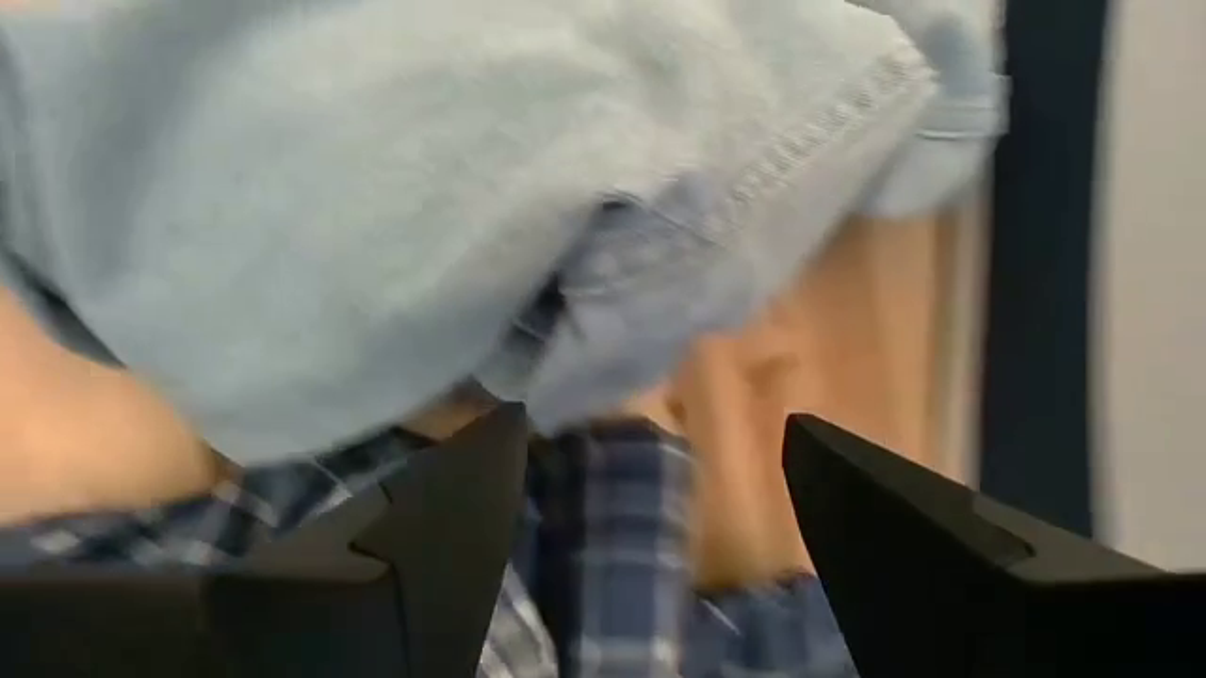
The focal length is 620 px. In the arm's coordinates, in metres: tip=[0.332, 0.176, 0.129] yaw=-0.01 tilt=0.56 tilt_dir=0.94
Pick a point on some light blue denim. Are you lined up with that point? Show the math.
Light blue denim: pixel (315, 172)
Going straight down, the gripper lands at: (503, 416)
Error right in the picture ≈ -0.062 m
Error up in the picture ≈ 0.056 m
Picture right, in the arm's axes = (cos(yaw), sin(yaw)) = (cos(-0.01), sin(-0.01)) = (1.000, -0.010)
Picture up, in the arm's axes = (-sin(yaw), cos(yaw)) = (0.010, 1.000)
Move = error right * picture right + error up * picture up = -0.062 * (1.000, -0.010) + 0.056 * (0.010, 1.000) = (-0.061, 0.057) m
Target = tip + move = (0.332, 0.176) + (-0.061, 0.057) = (0.271, 0.233) m
Length of the move = sqrt((-0.061)^2 + 0.057^2) = 0.083 m
Lined up (within 0.02 m)? 0.083 >= 0.02, so no
